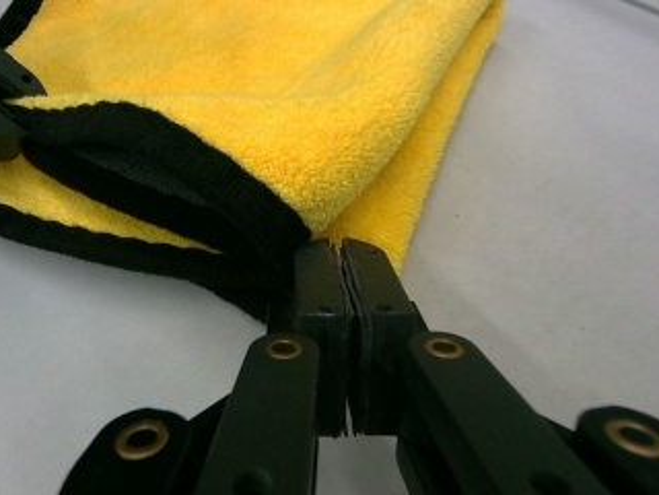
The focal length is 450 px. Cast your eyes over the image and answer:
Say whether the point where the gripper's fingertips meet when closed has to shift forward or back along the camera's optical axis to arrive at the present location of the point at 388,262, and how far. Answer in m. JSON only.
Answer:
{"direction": "back", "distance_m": 0.023}

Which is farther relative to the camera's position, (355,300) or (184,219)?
(184,219)

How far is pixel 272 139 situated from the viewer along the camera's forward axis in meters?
0.10

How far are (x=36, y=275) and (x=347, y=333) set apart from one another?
0.11 m

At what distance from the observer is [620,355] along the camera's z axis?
0.11m

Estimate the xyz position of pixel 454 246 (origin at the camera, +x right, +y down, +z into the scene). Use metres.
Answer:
(0.035, 0.000, 0.130)

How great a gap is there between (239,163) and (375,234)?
38mm

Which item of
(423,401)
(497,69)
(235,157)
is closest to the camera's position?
(423,401)

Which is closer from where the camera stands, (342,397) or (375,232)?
(342,397)

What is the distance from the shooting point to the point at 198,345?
4.68 inches

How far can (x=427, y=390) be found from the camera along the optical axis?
62 mm

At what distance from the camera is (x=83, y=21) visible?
17.7cm

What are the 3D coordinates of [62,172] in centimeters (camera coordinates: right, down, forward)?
(-7.2, -2.0, 11.5)

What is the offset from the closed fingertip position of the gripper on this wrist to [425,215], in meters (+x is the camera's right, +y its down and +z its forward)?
(0.026, -0.015, 0.015)

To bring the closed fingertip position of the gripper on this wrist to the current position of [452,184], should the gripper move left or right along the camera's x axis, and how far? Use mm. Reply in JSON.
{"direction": "right", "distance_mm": 37}

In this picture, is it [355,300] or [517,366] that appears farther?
[517,366]

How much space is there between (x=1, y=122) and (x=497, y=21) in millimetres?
169

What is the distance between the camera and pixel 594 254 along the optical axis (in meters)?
0.12

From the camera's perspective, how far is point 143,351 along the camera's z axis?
0.12 m

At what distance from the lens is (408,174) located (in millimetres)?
126

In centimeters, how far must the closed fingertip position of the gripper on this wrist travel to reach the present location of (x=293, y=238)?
2.0

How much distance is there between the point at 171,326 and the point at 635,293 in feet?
0.40

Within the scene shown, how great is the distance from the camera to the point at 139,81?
0.516 ft

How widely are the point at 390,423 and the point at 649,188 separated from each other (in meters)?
0.11

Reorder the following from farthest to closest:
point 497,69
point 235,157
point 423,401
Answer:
point 497,69
point 235,157
point 423,401

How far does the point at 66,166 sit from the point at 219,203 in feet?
0.17

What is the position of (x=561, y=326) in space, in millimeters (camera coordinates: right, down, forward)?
(57, 20, 115)
